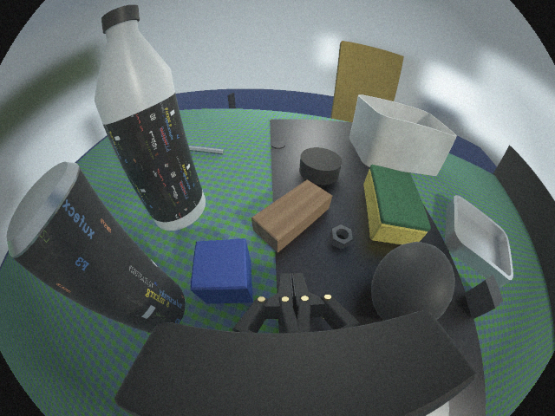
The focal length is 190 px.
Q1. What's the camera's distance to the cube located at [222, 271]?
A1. 12.0 cm

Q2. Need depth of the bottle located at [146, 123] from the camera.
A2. 10.7 cm

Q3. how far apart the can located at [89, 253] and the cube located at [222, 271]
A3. 8.3 cm

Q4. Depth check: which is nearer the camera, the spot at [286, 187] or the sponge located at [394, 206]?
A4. the sponge located at [394, 206]

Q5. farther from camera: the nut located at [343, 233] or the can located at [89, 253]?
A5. the nut

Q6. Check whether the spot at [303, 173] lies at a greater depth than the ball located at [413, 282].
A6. yes

